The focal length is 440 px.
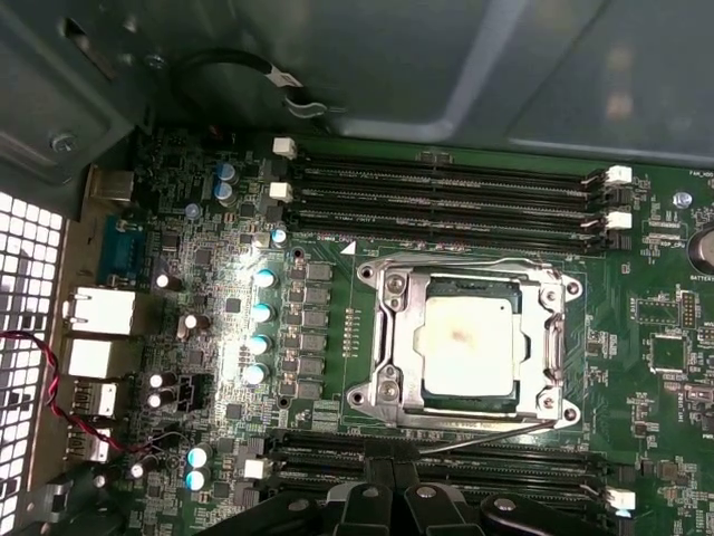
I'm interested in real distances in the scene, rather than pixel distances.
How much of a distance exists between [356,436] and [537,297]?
100mm

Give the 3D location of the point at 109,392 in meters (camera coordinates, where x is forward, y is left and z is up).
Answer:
(0.178, 0.100, -0.048)

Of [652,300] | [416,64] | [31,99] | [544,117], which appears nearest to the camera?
[31,99]

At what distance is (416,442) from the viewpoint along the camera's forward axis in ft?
0.628

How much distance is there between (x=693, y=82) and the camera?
0.487ft

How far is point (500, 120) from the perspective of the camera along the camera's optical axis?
18.4 cm

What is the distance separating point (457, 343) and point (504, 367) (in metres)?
0.023

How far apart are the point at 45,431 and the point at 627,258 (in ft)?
0.830

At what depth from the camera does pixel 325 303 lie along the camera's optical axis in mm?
193

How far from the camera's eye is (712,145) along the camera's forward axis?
192mm

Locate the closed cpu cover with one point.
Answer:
[555,336]

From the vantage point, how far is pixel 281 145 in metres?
0.189

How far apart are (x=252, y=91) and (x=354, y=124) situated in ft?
0.163

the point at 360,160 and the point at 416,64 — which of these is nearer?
the point at 416,64

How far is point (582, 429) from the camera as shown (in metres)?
0.194

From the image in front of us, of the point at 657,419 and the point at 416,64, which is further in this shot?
the point at 657,419

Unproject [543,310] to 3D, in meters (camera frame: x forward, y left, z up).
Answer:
(0.194, -0.083, -0.016)

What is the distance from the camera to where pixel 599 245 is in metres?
0.191
